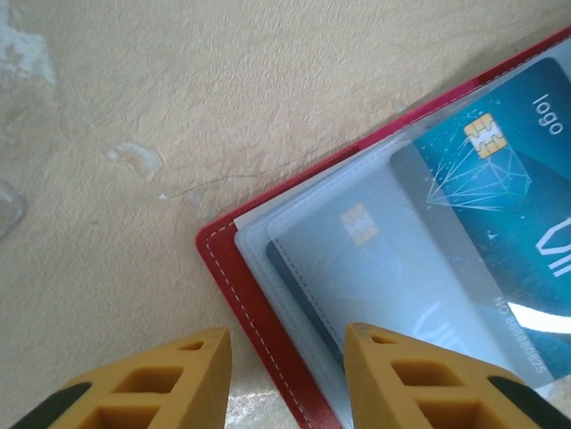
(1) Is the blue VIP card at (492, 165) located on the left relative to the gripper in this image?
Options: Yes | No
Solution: No
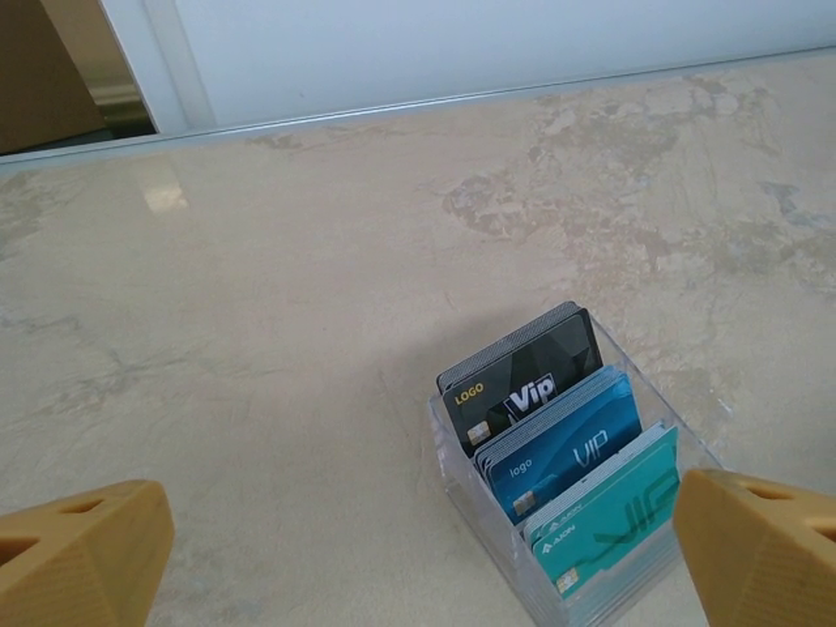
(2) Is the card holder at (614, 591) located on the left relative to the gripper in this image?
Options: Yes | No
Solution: No
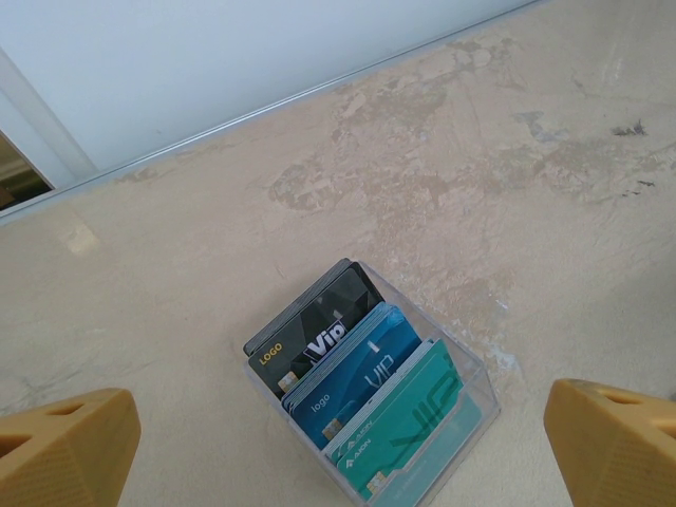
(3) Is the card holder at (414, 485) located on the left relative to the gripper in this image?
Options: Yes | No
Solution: No
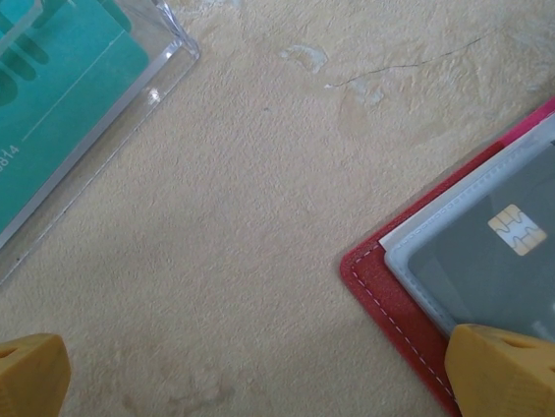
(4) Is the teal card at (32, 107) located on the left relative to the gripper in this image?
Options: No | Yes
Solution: Yes
